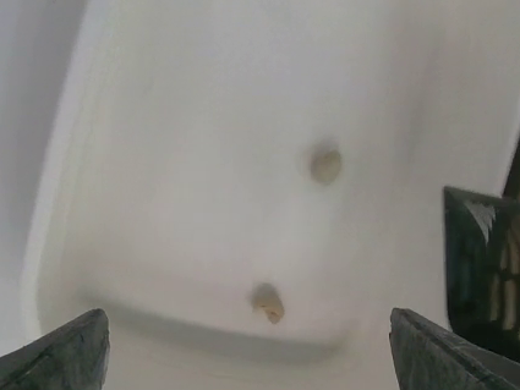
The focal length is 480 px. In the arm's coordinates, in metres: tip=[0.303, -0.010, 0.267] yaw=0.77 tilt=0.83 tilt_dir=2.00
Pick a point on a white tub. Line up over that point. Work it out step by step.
White tub: pixel (167, 115)
Where the gripper would land: (148, 255)
Gap right in the picture ~ 0.017 m
Gap up in the picture ~ 0.111 m
Picture right, in the arm's axes = (cos(yaw), sin(yaw)) = (cos(0.77), sin(0.77)) = (0.718, 0.696)
Picture up, in the arm's axes = (-sin(yaw), cos(yaw)) = (-0.696, 0.718)
Move = gap right * picture right + gap up * picture up = 0.017 * (0.718, 0.696) + 0.111 * (-0.696, 0.718) = (-0.065, 0.092) m
Target = tip + move = (0.303, -0.010) + (-0.065, 0.092) = (0.238, 0.082) m
Distance to move = sqrt((-0.065)**2 + 0.092**2) = 0.113 m
Lined up before moving (within 0.02 m)? 0.113 >= 0.02, so no
